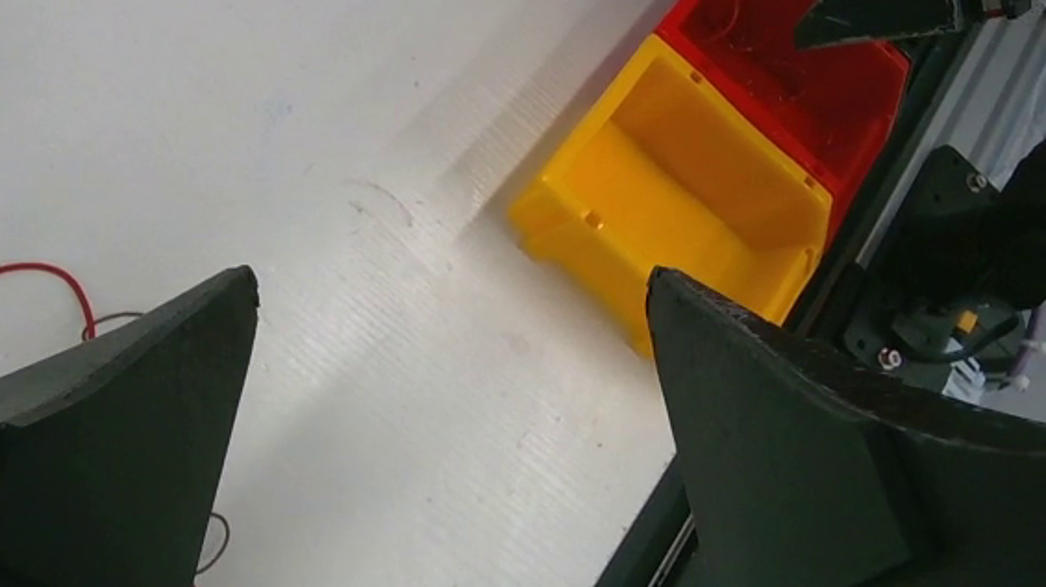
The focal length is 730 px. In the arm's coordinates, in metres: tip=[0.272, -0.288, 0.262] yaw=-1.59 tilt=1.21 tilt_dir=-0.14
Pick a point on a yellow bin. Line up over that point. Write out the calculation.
Yellow bin: pixel (665, 178)
Going straight down, the gripper lands at: (313, 370)
Error right in the image ≈ 0.217 m
Error up in the image ≈ 0.125 m
Image right, in the arm's axes = (cos(yaw), sin(yaw)) = (cos(-1.59), sin(-1.59)) = (-0.019, -1.000)
Image up, in the arm's axes = (-sin(yaw), cos(yaw)) = (1.000, -0.019)
Move = error right * image right + error up * image up = 0.217 * (-0.019, -1.000) + 0.125 * (1.000, -0.019) = (0.121, -0.219) m
New position = tip + move = (0.272, -0.288) + (0.121, -0.219) = (0.393, -0.507) m
Distance to move = sqrt(0.121^2 + (-0.219)^2) = 0.250 m
Lined up to begin with (within 0.02 m)? 0.250 >= 0.02, so no
